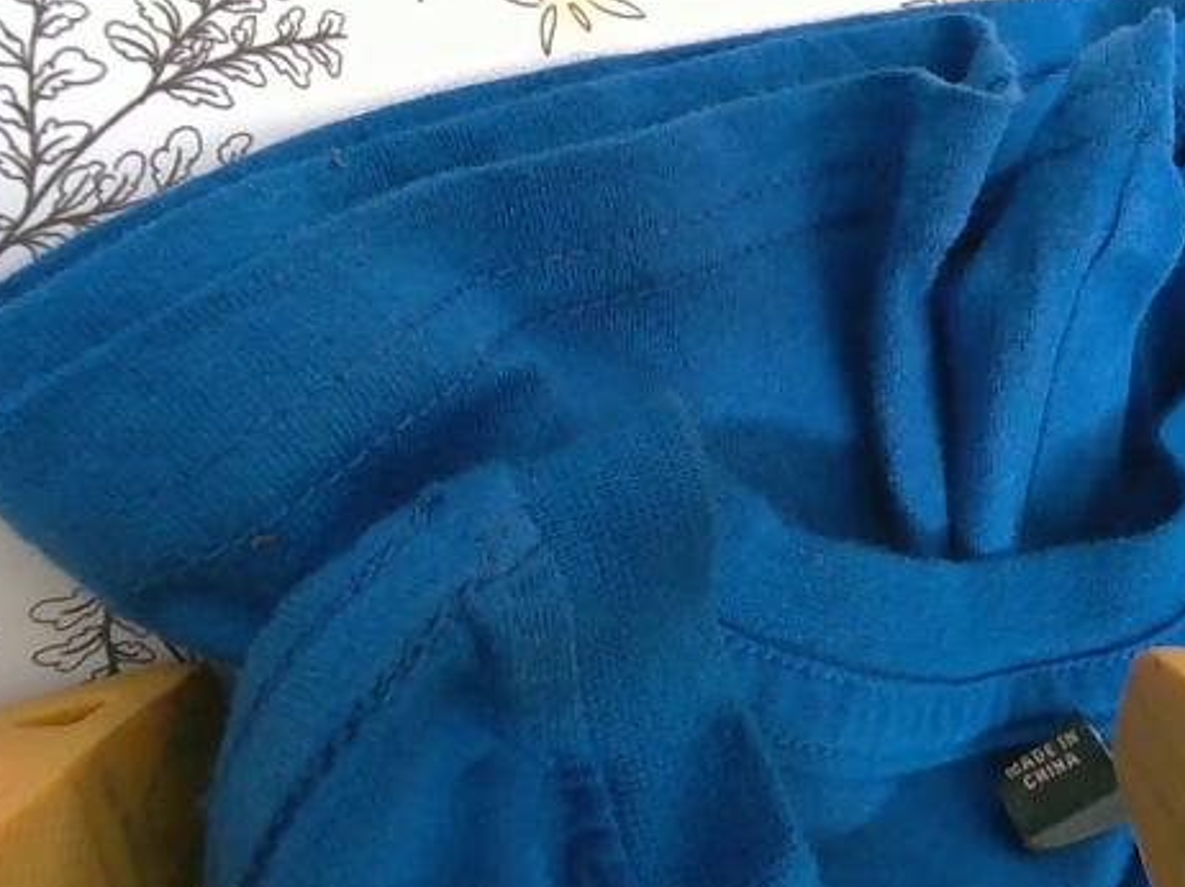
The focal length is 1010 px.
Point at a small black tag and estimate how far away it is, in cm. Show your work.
Position in the image: (1060, 793)
Opposite edges: (1036, 747), (1089, 834)
Span in the image = sqrt((1089 - 1036)**2 + (834 - 747)**2) = 102 px
Actual span ~ 1.3 cm
Depth = focal length * actual span / span in the image = 1010 * 1.3 / 102 = 12.9 cm
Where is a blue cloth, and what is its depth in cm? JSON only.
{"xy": [655, 457], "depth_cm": 9.2}
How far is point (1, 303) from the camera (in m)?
0.080
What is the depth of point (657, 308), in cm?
11.0
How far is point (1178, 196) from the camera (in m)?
0.141
